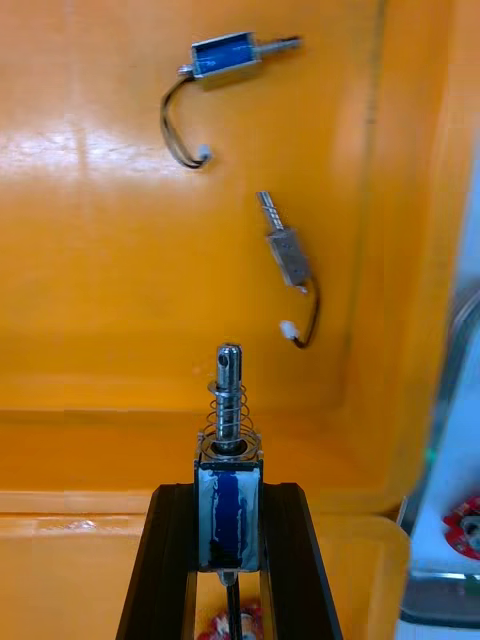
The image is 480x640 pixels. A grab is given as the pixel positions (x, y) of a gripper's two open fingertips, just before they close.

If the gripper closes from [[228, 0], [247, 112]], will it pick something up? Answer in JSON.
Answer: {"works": true}

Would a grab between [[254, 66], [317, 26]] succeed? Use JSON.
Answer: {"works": false, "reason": "finger_hits_object"}

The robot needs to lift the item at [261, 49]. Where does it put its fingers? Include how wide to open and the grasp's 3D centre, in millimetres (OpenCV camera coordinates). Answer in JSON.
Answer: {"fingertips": [[232, 14], [249, 99]], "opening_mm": 38, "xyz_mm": [5, -124, 191]}

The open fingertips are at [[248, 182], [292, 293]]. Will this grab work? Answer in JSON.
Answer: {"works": true}

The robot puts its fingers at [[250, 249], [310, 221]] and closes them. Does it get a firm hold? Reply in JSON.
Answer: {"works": true}

